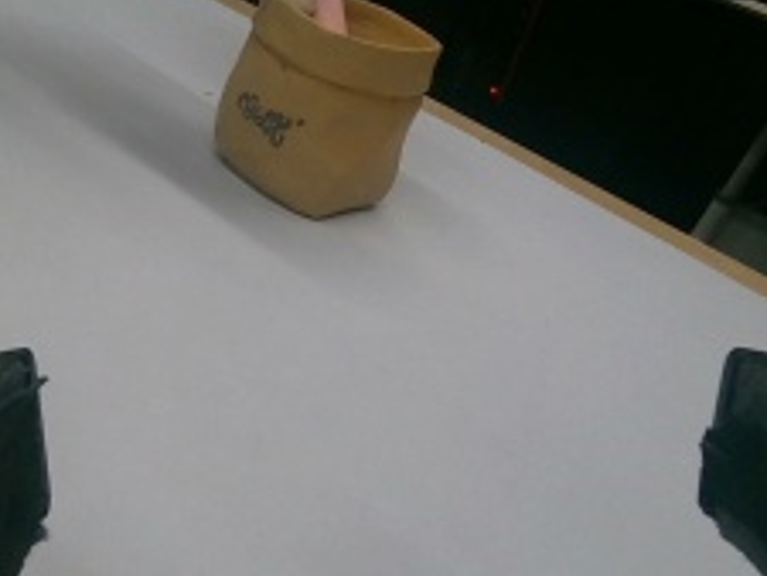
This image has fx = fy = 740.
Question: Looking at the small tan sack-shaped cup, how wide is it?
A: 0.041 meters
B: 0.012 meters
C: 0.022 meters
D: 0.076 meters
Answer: D

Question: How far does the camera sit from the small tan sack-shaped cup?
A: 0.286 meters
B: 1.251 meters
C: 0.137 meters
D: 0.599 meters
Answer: A

